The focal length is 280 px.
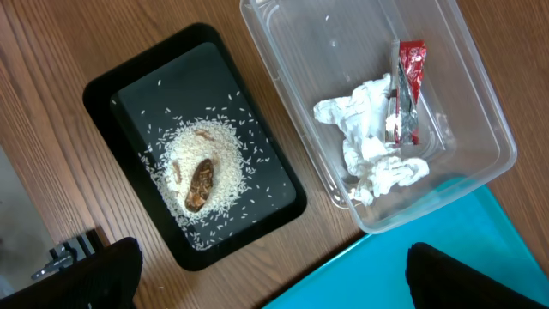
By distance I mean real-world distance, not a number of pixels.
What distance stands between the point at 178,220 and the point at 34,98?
0.818 feet

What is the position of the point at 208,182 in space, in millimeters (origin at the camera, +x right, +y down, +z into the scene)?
(-88, 35, 364)

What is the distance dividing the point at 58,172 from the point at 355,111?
15.70 inches

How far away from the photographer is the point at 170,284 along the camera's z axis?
39.3 cm

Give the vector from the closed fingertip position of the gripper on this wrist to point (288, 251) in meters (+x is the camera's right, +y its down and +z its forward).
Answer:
(0.020, 0.103, 0.301)

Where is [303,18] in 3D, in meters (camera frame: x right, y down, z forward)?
(0.037, -0.183, 0.371)

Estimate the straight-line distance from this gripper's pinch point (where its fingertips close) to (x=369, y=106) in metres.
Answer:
0.280

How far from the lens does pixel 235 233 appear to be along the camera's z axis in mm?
390

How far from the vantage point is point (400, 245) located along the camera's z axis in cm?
39.8

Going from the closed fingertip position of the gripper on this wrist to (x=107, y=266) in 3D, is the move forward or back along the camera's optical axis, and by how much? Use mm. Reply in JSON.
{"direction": "back", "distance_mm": 19}

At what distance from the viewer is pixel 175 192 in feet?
1.233

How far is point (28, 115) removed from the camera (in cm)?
36.7

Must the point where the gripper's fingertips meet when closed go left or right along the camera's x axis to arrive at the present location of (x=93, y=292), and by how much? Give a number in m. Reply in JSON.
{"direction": "left", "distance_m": 0.046}

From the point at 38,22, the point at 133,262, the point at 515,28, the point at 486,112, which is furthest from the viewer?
the point at 515,28

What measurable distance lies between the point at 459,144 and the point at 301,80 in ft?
0.745

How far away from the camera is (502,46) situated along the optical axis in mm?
390

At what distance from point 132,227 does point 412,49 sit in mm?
432

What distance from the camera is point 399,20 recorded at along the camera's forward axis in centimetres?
37.0

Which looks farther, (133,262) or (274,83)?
(274,83)

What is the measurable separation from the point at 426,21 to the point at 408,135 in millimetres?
139

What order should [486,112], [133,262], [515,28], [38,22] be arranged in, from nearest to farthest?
[133,262] < [486,112] < [38,22] < [515,28]

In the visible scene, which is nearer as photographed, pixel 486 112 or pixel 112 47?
pixel 486 112

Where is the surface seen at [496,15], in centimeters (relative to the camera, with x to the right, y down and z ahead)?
(30.9, -19.5, 38.6)

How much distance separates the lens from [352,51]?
1.236 feet

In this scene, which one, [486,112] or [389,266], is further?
[389,266]

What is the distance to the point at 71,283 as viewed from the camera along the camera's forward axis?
0.064 m

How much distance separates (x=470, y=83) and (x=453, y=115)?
0.064 m
